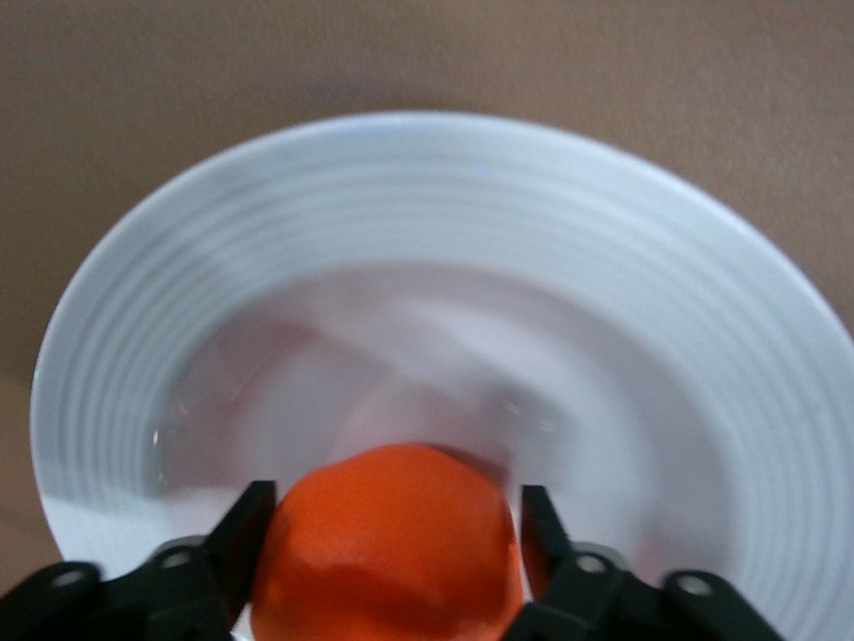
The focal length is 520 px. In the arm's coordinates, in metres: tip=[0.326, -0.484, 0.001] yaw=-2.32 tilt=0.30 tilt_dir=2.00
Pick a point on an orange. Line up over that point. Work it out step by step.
Orange: at (386, 546)
Going straight down, the gripper lands at: (398, 521)
Offset right in the picture ≈ 0.005 m, ignoring height (the point only appears left of the landing spot because of the viewpoint)
Offset up in the picture ≈ 0.028 m, ignoring height (the point only appears below the landing spot because of the viewpoint)
Picture right, in the arm's axes = (cos(yaw), sin(yaw)) = (cos(-2.32), sin(-2.32)) = (-0.681, -0.732)
Picture up, in the arm's axes = (-sin(yaw), cos(yaw)) = (0.732, -0.681)
Move = offset right × picture right + offset up × picture up = 0.005 × (-0.681, -0.732) + 0.028 × (0.732, -0.681) = (0.017, -0.023) m
Target = tip + move = (0.326, -0.484) + (0.017, -0.023) = (0.343, -0.507) m
Length of the move = √(0.017² + (-0.023)²) = 0.029 m
Lined up to begin with (within 0.02 m)? 0.029 ≥ 0.02, so no
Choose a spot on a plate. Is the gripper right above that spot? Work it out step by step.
Plate: at (439, 200)
Going straight down, the gripper lands at: (398, 521)
Offset right in the picture ≈ 0.015 m
Offset up in the picture ≈ 0.101 m
Picture right, in the arm's axes = (cos(yaw), sin(yaw)) = (cos(-2.32), sin(-2.32)) = (-0.681, -0.732)
Picture up, in the arm's axes = (-sin(yaw), cos(yaw)) = (0.732, -0.681)
Move = offset right × picture right + offset up × picture up = 0.015 × (-0.681, -0.732) + 0.101 × (0.732, -0.681) = (0.064, -0.080) m
Target = tip + move = (0.326, -0.484) + (0.064, -0.080) = (0.390, -0.564) m
Length of the move = √(0.064² + (-0.080)²) = 0.102 m
Lined up (within 0.02 m)? 0.102 ≥ 0.02, so no
